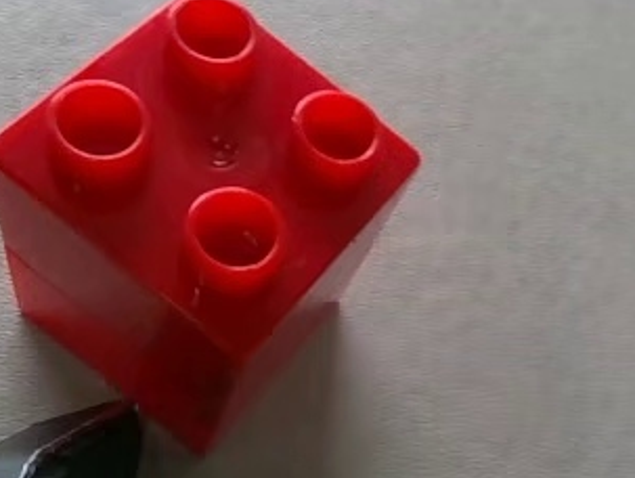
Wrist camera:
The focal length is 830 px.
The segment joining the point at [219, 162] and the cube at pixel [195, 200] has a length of 0.5 cm.
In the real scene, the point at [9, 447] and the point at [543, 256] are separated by 8.6 cm, point to point.
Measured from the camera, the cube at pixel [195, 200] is 8.2 cm away.
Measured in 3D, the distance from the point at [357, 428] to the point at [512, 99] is 6.7 cm.
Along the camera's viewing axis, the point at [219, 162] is 8.4 cm out.
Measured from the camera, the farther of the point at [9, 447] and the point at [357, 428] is the point at [357, 428].
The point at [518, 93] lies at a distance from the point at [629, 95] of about 2.4 cm.
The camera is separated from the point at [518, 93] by 14.7 cm.
